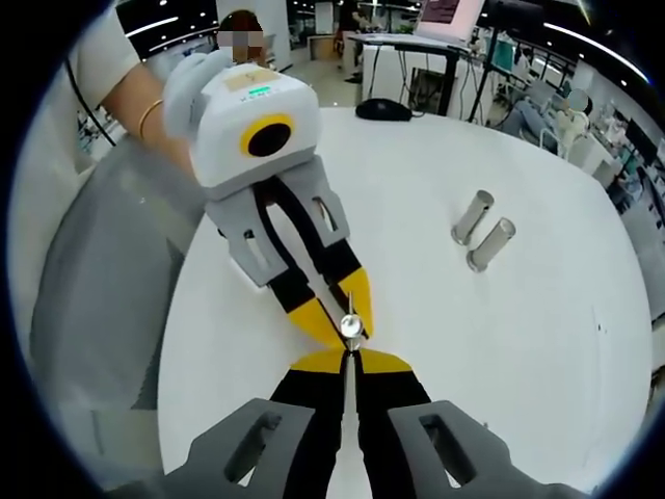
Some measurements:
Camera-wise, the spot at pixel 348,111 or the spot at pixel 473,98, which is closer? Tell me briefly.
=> Going with the spot at pixel 348,111.
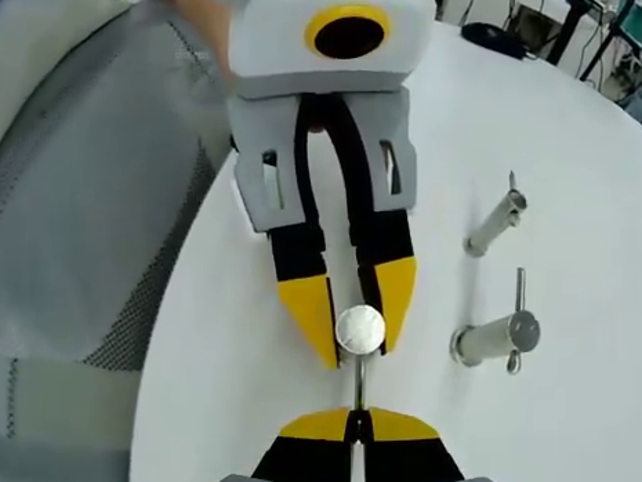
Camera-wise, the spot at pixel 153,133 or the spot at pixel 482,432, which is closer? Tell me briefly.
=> Going with the spot at pixel 482,432.
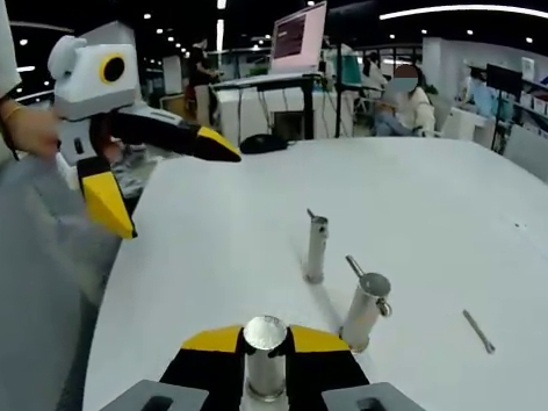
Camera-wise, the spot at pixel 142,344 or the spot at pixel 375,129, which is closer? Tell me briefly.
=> Going with the spot at pixel 142,344.
